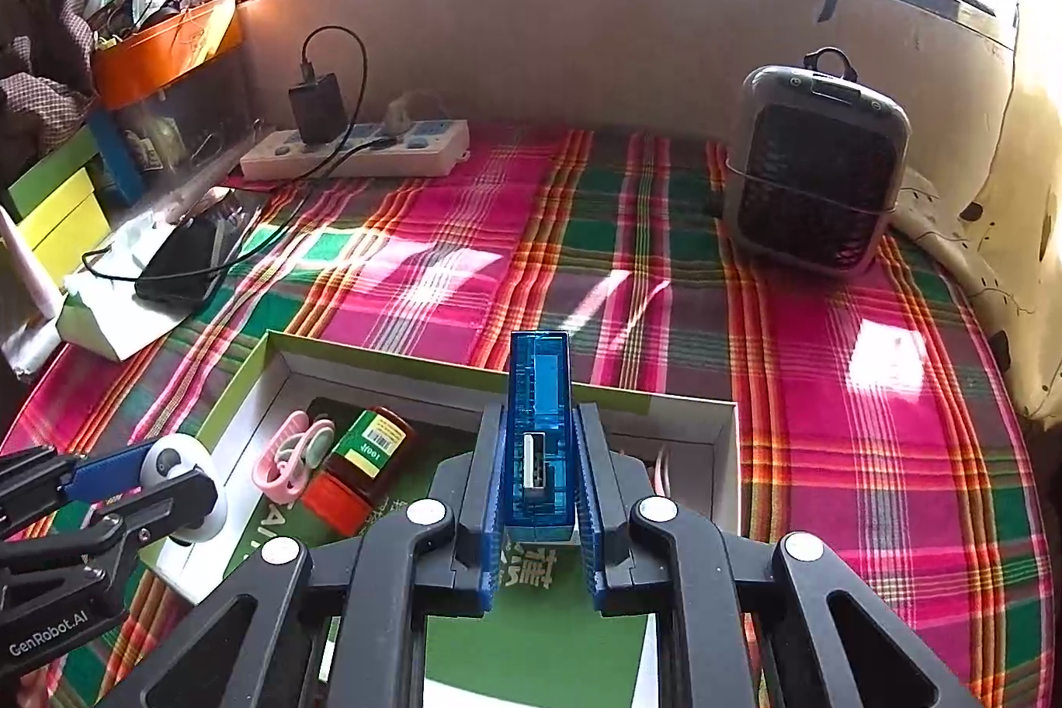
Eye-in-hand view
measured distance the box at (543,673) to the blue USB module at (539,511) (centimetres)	10
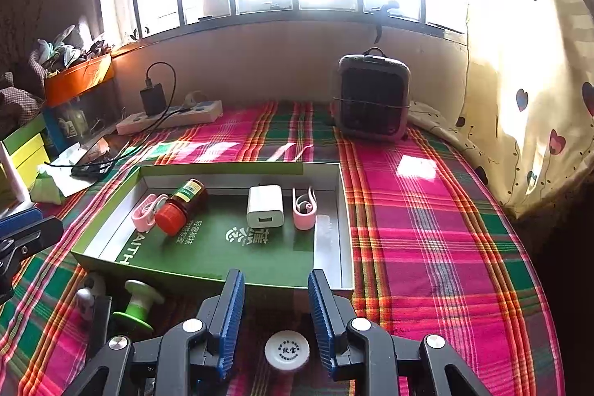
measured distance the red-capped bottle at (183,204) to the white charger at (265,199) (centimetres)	8
